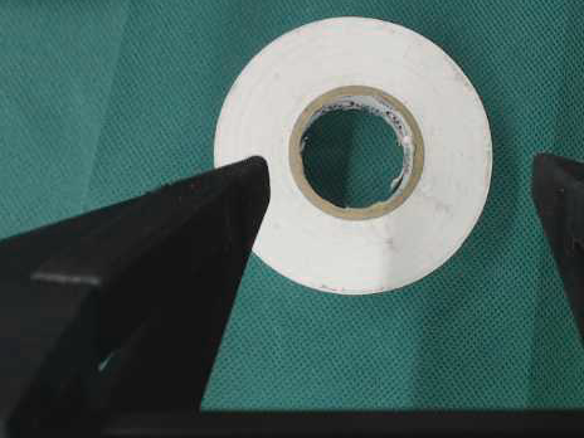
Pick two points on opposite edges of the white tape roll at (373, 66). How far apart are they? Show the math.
Actual size ≈ 7.4 cm
Edges: (301, 28), (414, 279)
Size in pixels = √((414 - 301)² + (279 - 28)²) = 275 px
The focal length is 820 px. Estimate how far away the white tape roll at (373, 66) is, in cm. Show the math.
Depth = focal length × actual size / size in pixels = 820 × 7.4 / 275 = 22.1 cm
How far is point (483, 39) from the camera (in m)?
0.249
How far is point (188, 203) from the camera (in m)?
0.119
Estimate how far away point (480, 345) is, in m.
0.235
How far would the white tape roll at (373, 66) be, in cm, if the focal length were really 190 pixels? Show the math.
Depth = focal length × actual size / size in pixels = 190 × 7.4 / 275 = 5.1 cm
